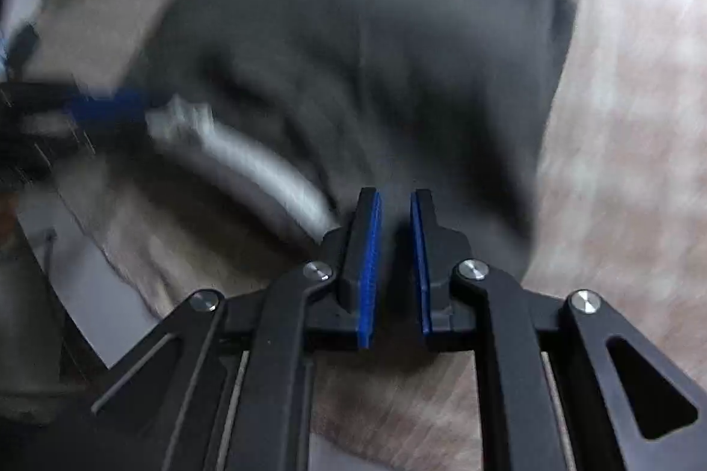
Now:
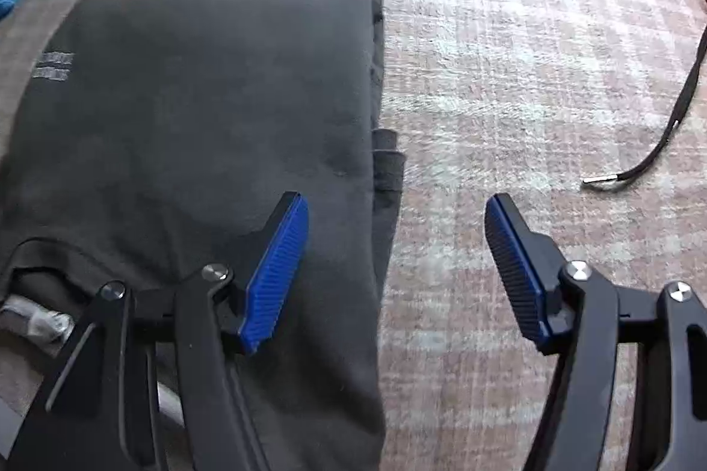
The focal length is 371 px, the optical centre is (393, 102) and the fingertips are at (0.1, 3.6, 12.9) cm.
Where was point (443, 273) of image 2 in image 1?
[602, 113]
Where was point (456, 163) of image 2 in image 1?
[616, 30]
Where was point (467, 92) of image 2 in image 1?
out of view
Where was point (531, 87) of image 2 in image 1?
out of view
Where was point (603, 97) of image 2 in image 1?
out of view
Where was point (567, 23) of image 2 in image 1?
out of view
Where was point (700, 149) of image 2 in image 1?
out of view
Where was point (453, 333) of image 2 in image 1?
[608, 169]
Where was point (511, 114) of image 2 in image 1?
[664, 2]
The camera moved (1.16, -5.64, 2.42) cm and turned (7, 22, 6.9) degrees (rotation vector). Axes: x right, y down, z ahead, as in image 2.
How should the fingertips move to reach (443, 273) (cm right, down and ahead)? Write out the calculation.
In image 1: (602, 113)
Lens distortion: too large to triangulate
Depth ≈ 15.4 cm
Right of the camera ≈ 2.2 cm
Down from the camera ≈ 7.7 cm
Offset = (right, down, depth) - fingertips = (2.2, 7.7, 15.4) - (0.1, 3.6, 12.9) = (2.1, 4.1, 2.5) cm
Would the fingertips close on that exact spot? no
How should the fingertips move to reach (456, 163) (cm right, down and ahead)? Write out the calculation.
In image 1: (616, 30)
Lens distortion: too large to triangulate
Depth ≈ 18.3 cm
Right of the camera = (x - centre x) * depth / focal length = (456 - 393) * 18.3 / 371 = 3.1 cm
Down from the camera = (y - centre y) * depth / focal length = (163 - 102) * 18.3 / 371 = 3.0 cm
Offset = (right, down, depth) - fingertips = (3.1, 3.0, 18.3) - (0.1, 3.6, 12.9) = (3.0, -0.6, 5.4) cm
Would the fingertips close on that exact spot? no
